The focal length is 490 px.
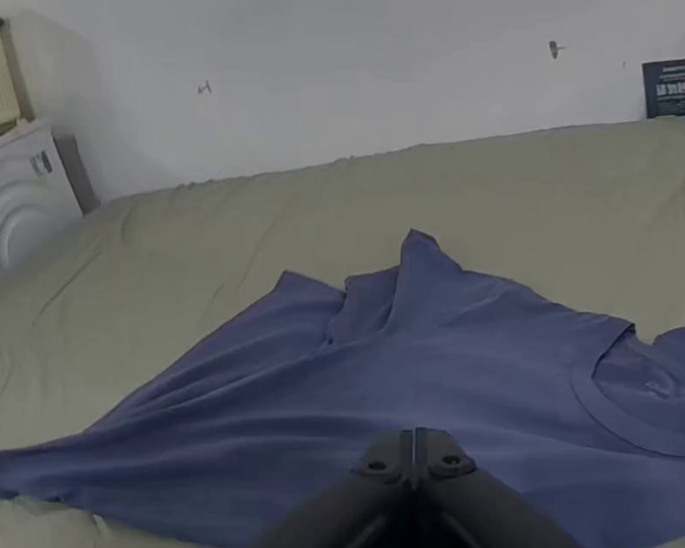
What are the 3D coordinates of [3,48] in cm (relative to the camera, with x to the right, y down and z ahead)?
(-132.8, -80.1, 147.0)

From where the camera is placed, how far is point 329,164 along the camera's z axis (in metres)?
1.254

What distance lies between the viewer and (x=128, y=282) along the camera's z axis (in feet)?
2.825

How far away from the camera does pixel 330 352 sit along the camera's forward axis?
1.677ft

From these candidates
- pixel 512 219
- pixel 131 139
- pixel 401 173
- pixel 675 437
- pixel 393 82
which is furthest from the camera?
pixel 131 139

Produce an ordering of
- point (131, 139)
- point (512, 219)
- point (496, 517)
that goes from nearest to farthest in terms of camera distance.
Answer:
1. point (496, 517)
2. point (512, 219)
3. point (131, 139)

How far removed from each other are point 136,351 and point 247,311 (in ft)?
0.552

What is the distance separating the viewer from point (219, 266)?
32.54 inches

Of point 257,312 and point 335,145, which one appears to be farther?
point 335,145

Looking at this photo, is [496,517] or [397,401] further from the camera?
[397,401]

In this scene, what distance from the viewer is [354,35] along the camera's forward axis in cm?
118.4

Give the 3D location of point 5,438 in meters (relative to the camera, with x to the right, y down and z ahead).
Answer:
(-0.447, 0.221, 0.536)

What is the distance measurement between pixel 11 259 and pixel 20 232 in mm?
91

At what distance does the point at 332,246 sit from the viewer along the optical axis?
2.549ft

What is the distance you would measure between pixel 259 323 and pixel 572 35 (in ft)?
3.313

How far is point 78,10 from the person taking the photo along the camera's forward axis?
1.378 meters

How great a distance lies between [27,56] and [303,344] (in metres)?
1.778

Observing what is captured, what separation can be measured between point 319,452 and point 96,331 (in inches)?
19.26

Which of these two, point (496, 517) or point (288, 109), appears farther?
point (288, 109)

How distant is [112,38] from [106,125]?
0.308 metres

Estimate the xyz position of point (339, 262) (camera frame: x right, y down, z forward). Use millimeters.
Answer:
(-4, -16, 719)

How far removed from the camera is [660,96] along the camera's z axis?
1012mm

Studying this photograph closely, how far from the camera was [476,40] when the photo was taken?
110.0 centimetres
